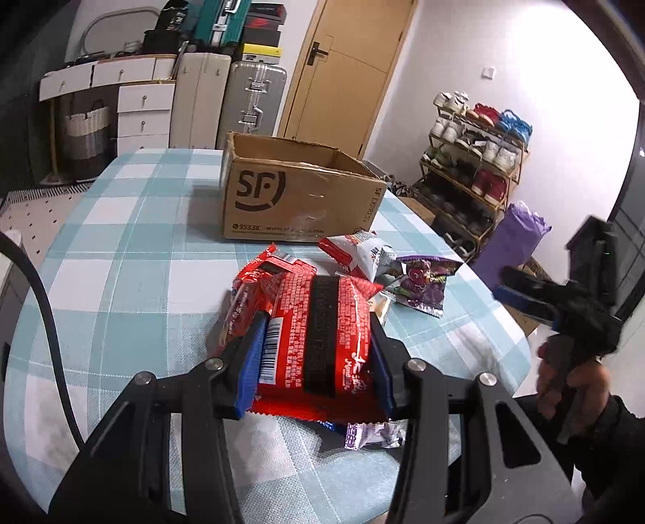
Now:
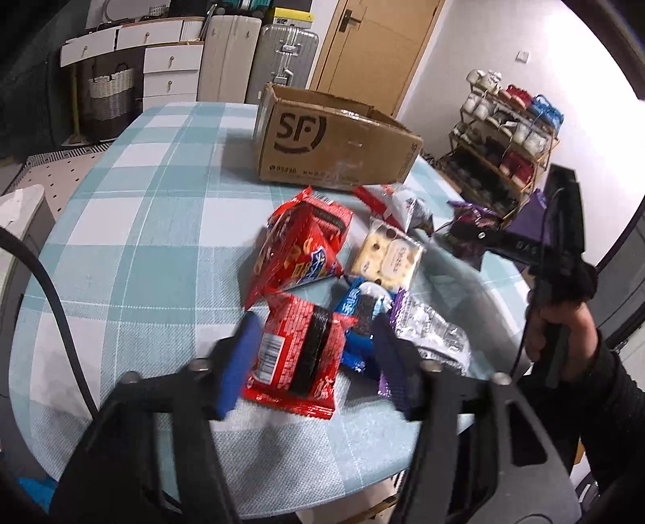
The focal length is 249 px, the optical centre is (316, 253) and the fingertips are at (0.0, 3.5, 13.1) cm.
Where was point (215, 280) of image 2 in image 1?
[185, 348]
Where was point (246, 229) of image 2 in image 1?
[212, 293]
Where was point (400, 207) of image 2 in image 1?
[365, 258]
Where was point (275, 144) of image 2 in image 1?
[236, 203]
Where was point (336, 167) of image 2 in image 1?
[299, 221]
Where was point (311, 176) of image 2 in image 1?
[275, 231]
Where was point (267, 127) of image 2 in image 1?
[227, 186]
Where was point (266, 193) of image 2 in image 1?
[231, 252]
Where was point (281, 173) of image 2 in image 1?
[245, 231]
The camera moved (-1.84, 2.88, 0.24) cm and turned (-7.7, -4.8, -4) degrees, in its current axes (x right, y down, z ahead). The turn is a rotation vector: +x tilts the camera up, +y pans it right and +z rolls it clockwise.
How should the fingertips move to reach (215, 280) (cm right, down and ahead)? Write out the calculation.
In image 1: (185, 348)
Lens distortion: too large to triangulate
Depth ≈ 21.7 cm
Right of the camera ≈ -9.3 cm
Down from the camera ≈ 2.5 cm
From the fingertips = (right, down, depth) - fingertips = (-9.3, 2.5, 21.7) - (0.0, 3.5, 13.1) = (-9.3, -1.0, 8.6) cm
If I closed now, would that point be between the fingertips? no
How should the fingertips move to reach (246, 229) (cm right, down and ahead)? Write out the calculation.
In image 1: (212, 293)
Lens distortion: too large to triangulate
Depth ≈ 27.2 cm
Right of the camera ≈ -7.8 cm
Down from the camera ≈ -2.7 cm
From the fingertips = (right, down, depth) - fingertips = (-7.8, -2.7, 27.2) - (0.0, 3.5, 13.1) = (-7.8, -6.2, 14.1) cm
If I closed now, would that point be between the fingertips? no
